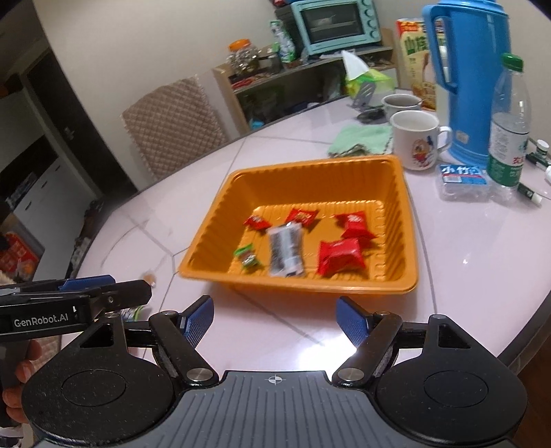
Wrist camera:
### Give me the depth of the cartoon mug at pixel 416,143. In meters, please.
0.338

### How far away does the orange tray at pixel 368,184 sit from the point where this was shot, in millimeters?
357

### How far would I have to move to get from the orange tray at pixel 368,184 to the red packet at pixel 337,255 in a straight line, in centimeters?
13.7

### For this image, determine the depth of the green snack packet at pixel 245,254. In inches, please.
14.1

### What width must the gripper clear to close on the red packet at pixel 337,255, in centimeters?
3.5

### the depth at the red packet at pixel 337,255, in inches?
11.4

